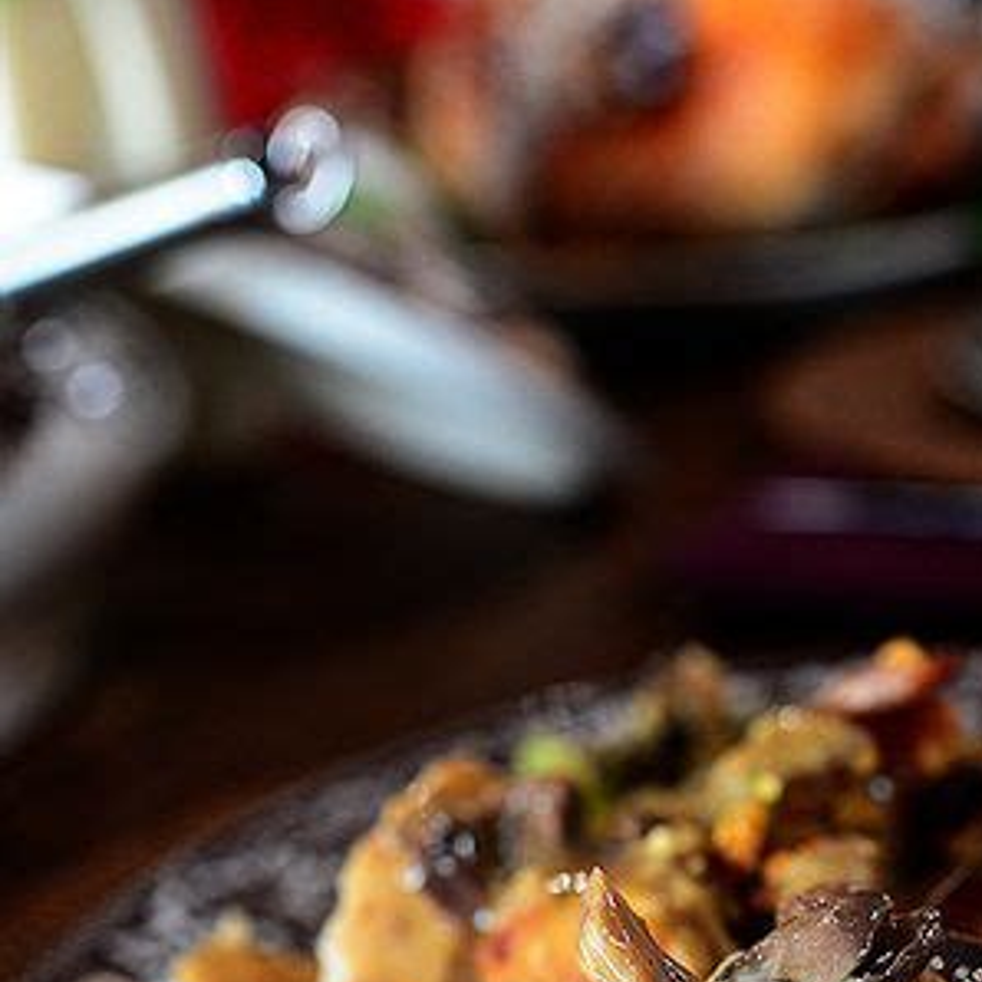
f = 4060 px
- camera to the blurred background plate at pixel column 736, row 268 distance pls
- 215.9 centimeters
